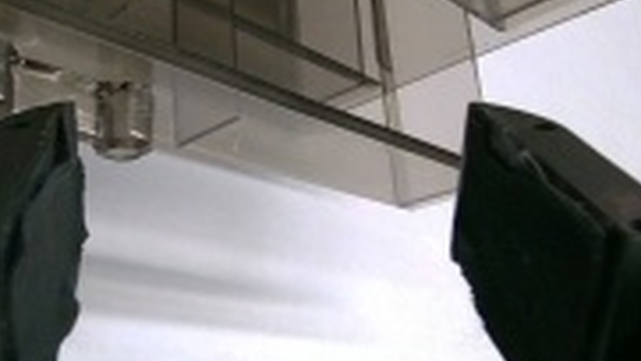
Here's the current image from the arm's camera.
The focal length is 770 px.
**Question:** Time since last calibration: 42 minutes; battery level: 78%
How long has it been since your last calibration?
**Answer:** It has been 42 minutes since my last calibration.

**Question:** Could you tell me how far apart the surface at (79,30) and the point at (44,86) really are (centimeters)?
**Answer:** It's about 1.1 cm.

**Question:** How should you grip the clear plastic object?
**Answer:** Gently, so it doesn't crack or scratch.

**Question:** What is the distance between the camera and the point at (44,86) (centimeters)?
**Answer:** 9.9 cm or so.

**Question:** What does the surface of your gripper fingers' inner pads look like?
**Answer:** The dark pads look rough and worn, with ragged, uneven edges.

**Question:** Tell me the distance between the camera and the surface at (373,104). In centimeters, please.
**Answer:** The surface at (373,104) sits about 21.1 cm away.

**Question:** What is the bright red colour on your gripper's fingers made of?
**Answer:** The fingers are black, not red.

